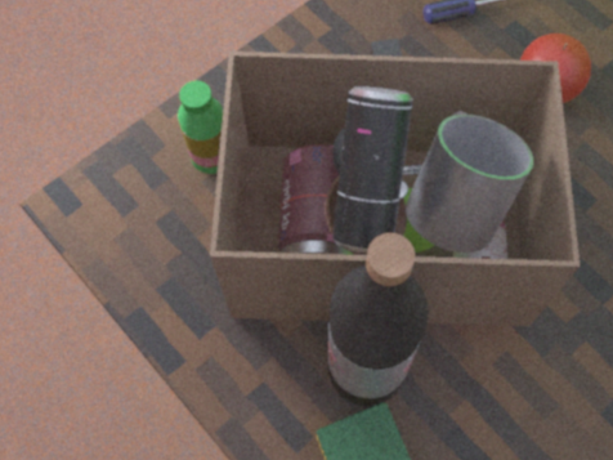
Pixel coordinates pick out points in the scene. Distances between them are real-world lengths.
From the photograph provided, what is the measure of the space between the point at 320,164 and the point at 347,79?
8.7 cm

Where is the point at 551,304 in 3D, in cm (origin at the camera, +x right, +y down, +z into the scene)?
(25.0, 7.6, 79.7)

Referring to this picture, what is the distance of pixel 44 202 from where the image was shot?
2.800 ft

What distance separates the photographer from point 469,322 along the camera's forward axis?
0.79 meters

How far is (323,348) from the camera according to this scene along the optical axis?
0.78 metres

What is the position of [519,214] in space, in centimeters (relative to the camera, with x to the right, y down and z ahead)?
(22.5, -1.6, 82.5)

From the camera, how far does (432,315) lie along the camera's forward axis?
0.77 meters

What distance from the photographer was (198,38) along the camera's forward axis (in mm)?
1698

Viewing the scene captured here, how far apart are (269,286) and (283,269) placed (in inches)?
1.82

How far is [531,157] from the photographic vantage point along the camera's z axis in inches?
26.69

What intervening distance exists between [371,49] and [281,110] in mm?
160

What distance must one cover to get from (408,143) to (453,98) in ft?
0.32

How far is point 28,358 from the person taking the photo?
1427 mm

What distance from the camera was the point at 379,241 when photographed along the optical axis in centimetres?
50.3
